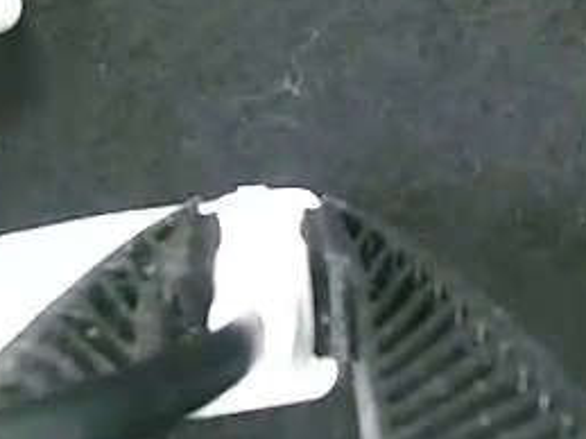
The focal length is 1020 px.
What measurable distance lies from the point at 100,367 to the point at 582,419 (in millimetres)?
46

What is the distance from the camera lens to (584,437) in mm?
91

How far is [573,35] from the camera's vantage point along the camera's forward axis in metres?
0.162

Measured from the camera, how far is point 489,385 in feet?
0.321

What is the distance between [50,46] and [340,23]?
45 mm

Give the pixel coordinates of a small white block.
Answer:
(268,256)

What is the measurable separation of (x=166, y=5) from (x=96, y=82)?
16mm

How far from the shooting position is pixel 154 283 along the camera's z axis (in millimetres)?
115

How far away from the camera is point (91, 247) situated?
136 mm

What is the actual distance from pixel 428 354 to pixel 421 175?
0.062m

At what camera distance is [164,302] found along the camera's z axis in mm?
113

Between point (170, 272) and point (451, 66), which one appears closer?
point (170, 272)

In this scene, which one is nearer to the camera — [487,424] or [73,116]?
[487,424]

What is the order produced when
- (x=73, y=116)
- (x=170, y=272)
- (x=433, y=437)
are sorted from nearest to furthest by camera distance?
(x=433, y=437) → (x=170, y=272) → (x=73, y=116)

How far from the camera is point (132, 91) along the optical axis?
16.0 cm

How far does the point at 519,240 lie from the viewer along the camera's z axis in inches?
6.45

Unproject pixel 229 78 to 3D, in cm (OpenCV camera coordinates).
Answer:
(-1.0, -2.2, 16.0)

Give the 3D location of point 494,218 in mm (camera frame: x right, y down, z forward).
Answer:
(32, 0, 164)
